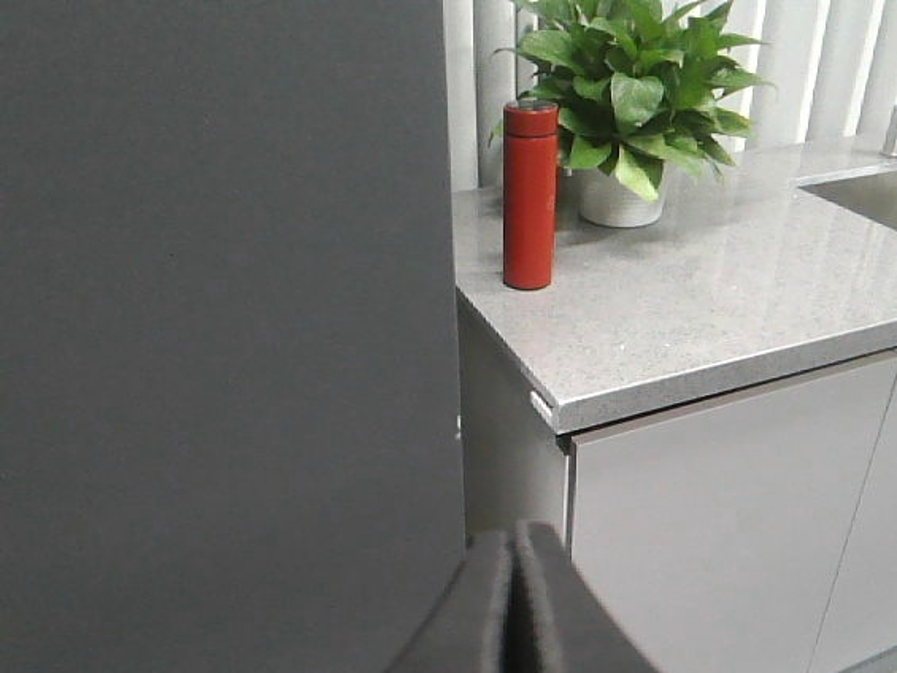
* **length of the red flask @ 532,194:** 22.7 cm
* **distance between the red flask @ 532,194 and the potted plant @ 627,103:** 17.4 cm
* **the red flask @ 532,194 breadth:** 6.3 cm
